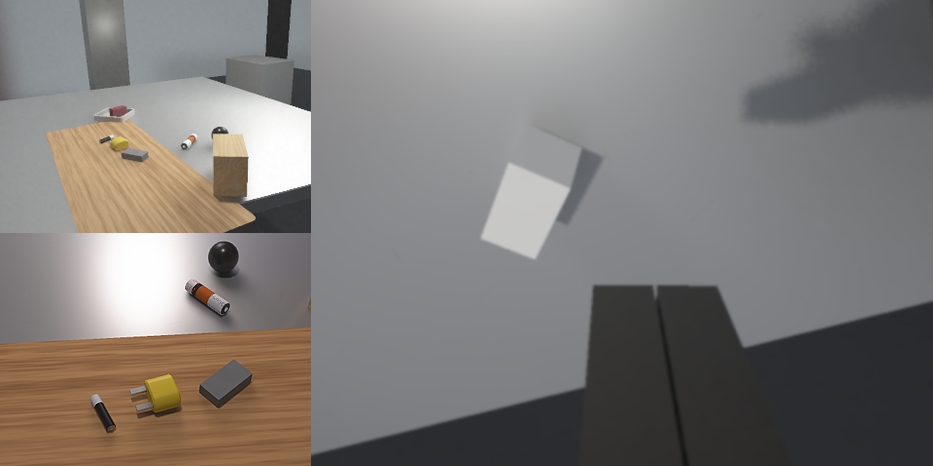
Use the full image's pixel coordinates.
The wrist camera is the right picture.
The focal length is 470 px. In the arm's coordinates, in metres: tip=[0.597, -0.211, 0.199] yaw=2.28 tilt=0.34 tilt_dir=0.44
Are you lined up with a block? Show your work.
Block: pixel (531, 191)
Spot straight below the gripper: (662, 69)
Offset right in the image ≈ -0.059 m
Offset up in the image ≈ -0.048 m
Image right, in the arm's axes = (cos(yaw), sin(yaw)) = (cos(2.28), sin(2.28)) = (-0.651, 0.759)
Image up, in the arm's axes = (-sin(yaw), cos(yaw)) = (-0.759, -0.651)
Move = offset right × image right + offset up × image up = -0.059 × (-0.651, 0.759) + (-0.048) × (-0.759, -0.651) = (0.075, -0.014) m
Goal = tip + move = (0.597, -0.211) + (0.075, -0.014) = (0.672, -0.225) m
Length of the move = √(0.075² + (-0.014)²) = 0.076 m
Lined up (within 0.02 m)? 0.076 ≥ 0.02, so no
